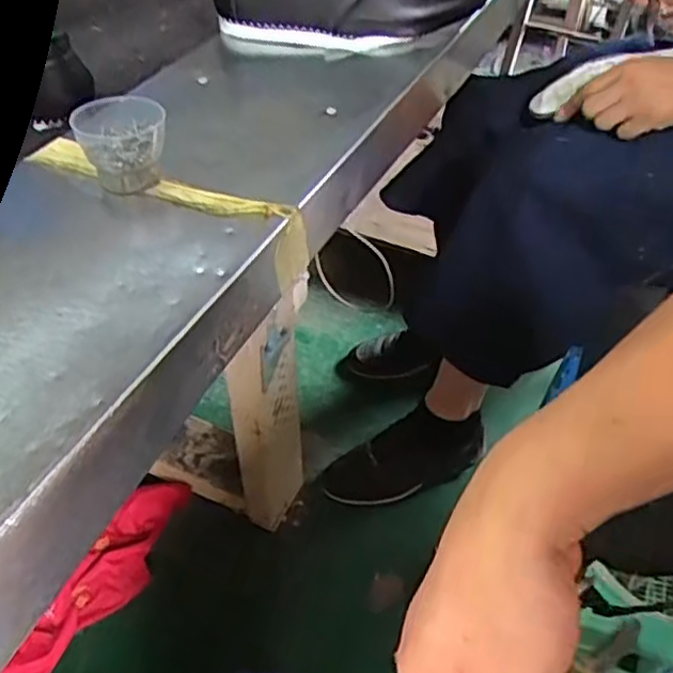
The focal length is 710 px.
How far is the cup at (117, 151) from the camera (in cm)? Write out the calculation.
Edge pixels: (117, 95), (117, 194)
Actual size ≈ 7.2 cm
Apparent size = 194 - 95 = 99 px
Depth = focal length × actual size / apparent size = 710 × 7.2 / 99 = 51.6 cm
